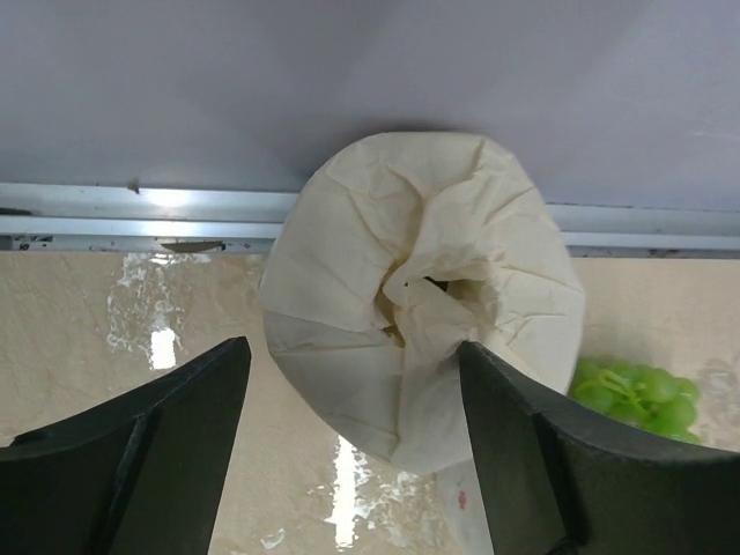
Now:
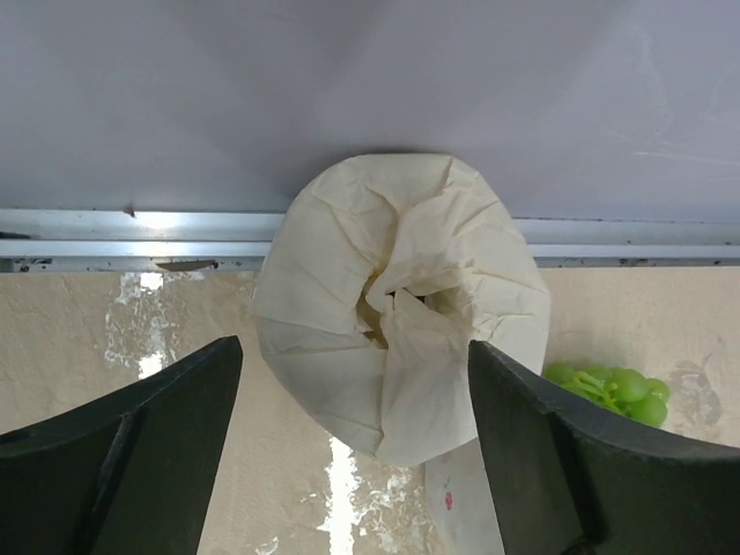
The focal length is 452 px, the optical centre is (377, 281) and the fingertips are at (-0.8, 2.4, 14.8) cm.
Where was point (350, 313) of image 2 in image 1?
[368, 309]
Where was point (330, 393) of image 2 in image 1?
[344, 394]
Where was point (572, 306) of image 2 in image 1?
[598, 299]
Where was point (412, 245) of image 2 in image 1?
[437, 235]
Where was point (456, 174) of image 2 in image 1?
[488, 156]
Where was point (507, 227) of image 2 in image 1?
[541, 216]
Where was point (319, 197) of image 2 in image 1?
[336, 178]
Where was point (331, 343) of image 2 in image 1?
[345, 341]
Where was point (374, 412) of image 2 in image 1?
[390, 415]
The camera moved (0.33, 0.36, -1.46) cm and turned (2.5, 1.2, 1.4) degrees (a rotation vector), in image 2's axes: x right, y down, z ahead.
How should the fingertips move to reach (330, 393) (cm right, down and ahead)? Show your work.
In image 1: (344, 394)
Lens distortion: small
Corrected for the turn = (344, 394) rotated by (-2.5, -1.2, -1.4) degrees = (337, 416)
Shift in y = 416 − 393 = 23 px
Pixels from centre = 416 − 281 = 135 px
Depth = (focal length × move down − pixels from centre × move ahead) ÷ shift = (452 × 0.36 − 135 × (-1.46)) ÷ 23 = (162.72 − (-197.1)) ÷ 23 = 359.82 ÷ 23 = 15.6 cm
Right of the camera = (x − centre x) × depth ÷ focal length = (330 − 377) × 15.6 ÷ 452 = -1.6 cm
Down from the camera = (y − centre y) × depth ÷ focal length = (393 − 281) × 15.6 ÷ 452 = 3.9 cm
Offset = (right, down, depth) − fingertips = (-1.6, 3.9, 15.6) − (-0.8, 2.4, 14.8) = (-0.8, 1.5, 0.8) cm
If I closed now, would that point be between the fingertips? maybe
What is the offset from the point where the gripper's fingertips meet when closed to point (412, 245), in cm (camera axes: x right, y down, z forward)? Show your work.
In image 1: (437, 235)
Lens distortion: small
Corrected for the turn = (437, 235) rotated by (-2.5, -1.2, -1.4) degrees = (426, 254)
Shift in x = 426 − 412 = 14 px
Pixels from centre = 426 − 377 = 49 px
Depth = (focal length × move right − pixels from centre × move ahead) ÷ shift = (452 × 0.33 − 49 × (-1.46)) ÷ 14 = (149.16 − (-71.54)) ÷ 14 = 220.7 ÷ 14 = 15.8 cm
Right of the camera = (x − centre x) × depth ÷ focal length = (412 − 377) × 15.8 ÷ 452 = 1.2 cm
Down from the camera = (y − centre y) × depth ÷ focal length = (245 − 281) × 15.8 ÷ 452 = -1.3 cm
Offset = (right, down, depth) − fingertips = (1.2, -1.3, 15.8) − (-0.8, 2.4, 14.8) = (2.0, -3.7, 1.0) cm
If I closed now, would that point be between the fingertips? no
